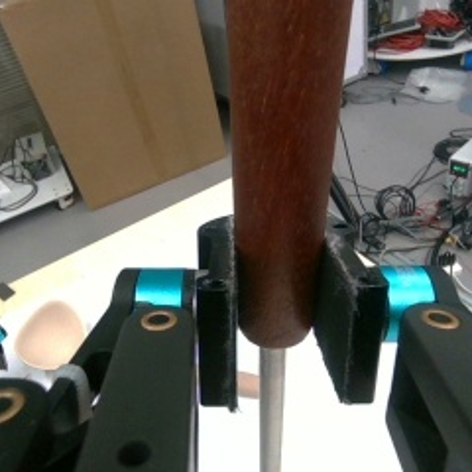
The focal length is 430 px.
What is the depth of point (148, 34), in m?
1.740
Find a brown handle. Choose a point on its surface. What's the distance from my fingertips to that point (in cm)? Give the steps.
Where the fingertips would meet: pixel (262, 267), depth ≈ 11.2 cm
Brown handle: pixel (288, 34), depth ≈ 6.7 cm
Forward = object depth − fingertip depth = 6.7 − 11.2 = -4.5 cm
Right of the fingertips ≈ 0.0 cm
Down from the fingertips ≈ -4.0 cm
Straight-line distance = √(forward² + right² + down²) = √((-4.5)² + 0.0² + (-4.0)²) = 6.0 cm
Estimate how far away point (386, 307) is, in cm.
7.8
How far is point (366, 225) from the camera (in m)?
1.536
